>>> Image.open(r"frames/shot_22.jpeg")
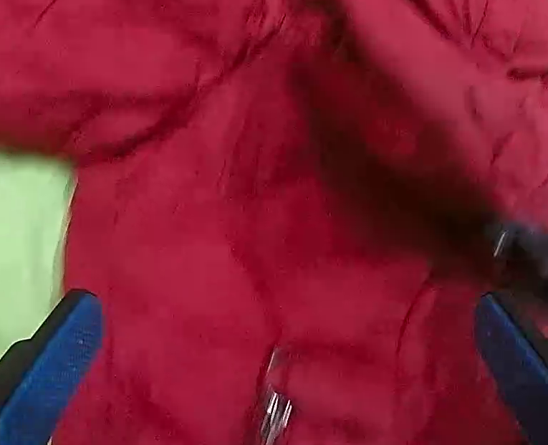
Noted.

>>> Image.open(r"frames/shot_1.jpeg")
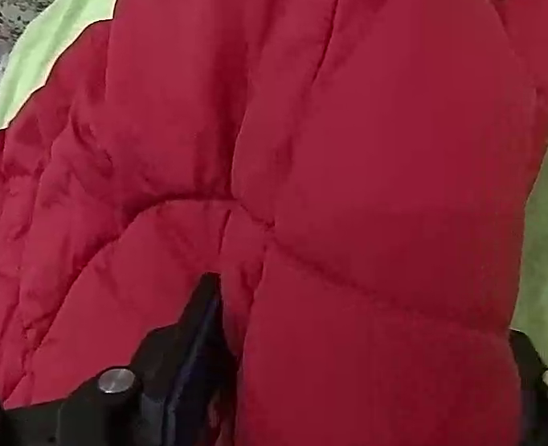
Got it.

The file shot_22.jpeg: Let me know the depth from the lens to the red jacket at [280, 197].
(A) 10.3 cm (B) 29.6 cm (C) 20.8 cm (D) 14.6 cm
(C)
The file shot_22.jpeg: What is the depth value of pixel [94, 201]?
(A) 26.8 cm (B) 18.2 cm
(B)
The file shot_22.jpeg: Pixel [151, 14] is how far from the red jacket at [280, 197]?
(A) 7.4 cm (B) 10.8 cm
(B)
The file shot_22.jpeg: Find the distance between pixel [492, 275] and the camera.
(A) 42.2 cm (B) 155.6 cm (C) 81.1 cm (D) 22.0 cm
(D)
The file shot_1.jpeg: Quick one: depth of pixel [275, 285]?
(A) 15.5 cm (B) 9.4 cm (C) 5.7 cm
(B)
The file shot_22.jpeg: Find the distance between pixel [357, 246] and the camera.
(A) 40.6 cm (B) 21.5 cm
(B)
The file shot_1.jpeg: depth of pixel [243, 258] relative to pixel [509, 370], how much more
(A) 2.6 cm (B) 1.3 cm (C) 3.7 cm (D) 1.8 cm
(C)
